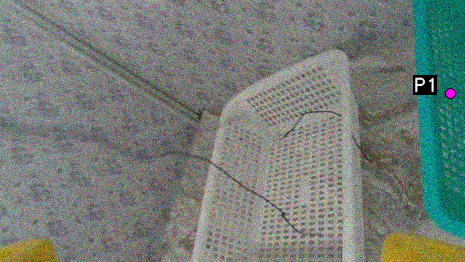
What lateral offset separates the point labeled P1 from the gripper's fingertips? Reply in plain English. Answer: Best guess: 0.267 metres to the right.
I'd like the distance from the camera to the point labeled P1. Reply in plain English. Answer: Depth: 0.370 metres.
